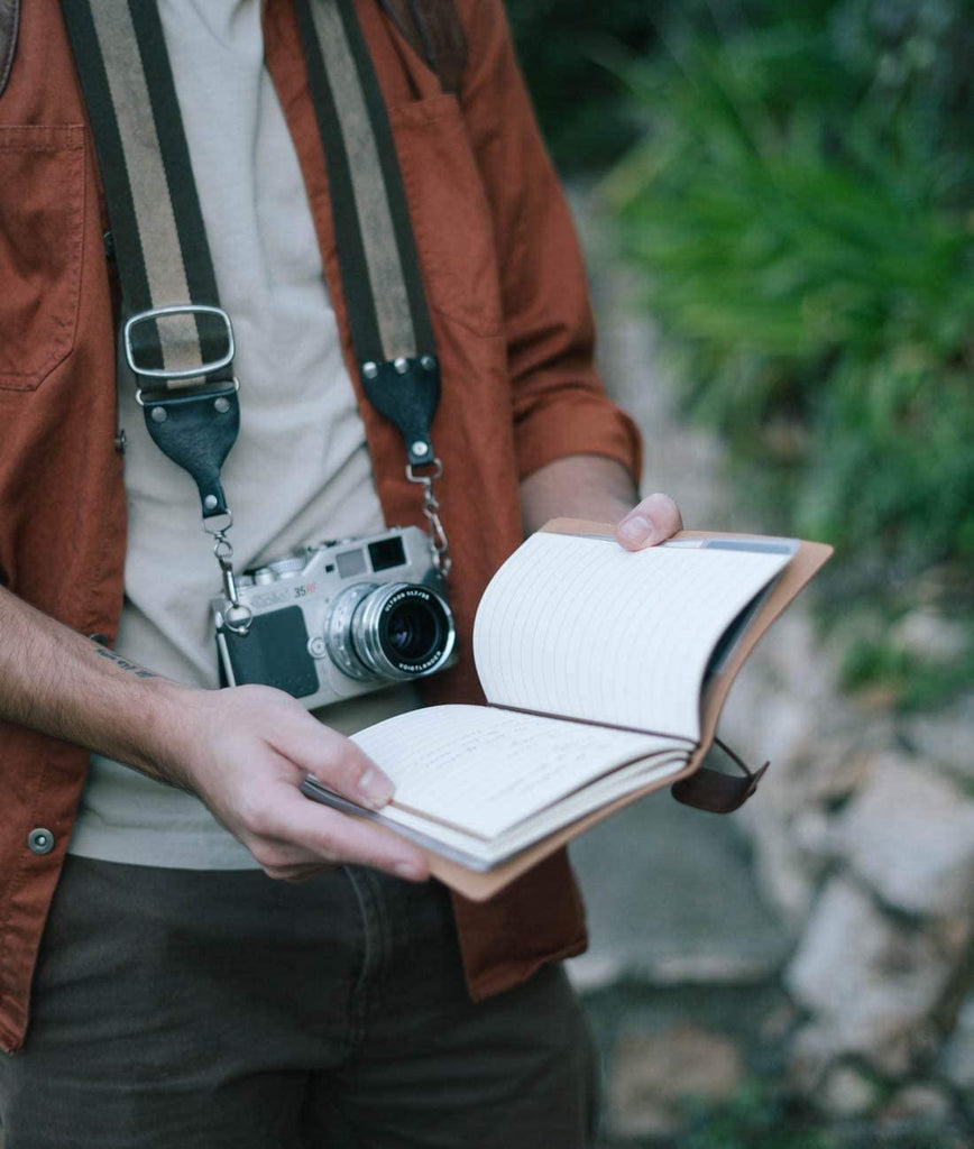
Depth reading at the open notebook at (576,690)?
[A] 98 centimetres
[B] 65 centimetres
A
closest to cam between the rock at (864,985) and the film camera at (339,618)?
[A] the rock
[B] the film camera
B
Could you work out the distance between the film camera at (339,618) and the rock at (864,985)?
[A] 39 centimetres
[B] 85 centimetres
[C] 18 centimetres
B
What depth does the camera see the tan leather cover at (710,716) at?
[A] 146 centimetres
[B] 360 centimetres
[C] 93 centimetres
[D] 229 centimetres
C
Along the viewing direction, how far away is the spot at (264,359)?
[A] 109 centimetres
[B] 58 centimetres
A
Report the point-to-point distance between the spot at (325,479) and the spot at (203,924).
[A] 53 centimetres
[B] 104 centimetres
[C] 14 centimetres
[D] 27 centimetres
D
